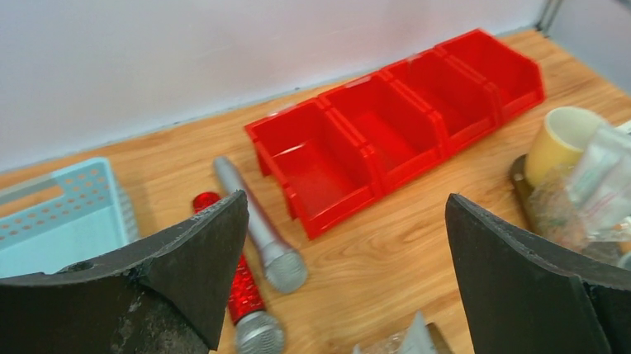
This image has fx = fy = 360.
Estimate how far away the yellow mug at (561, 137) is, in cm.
46.4
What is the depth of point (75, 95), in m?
0.527
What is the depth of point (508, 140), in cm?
60.0
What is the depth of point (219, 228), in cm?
11.5
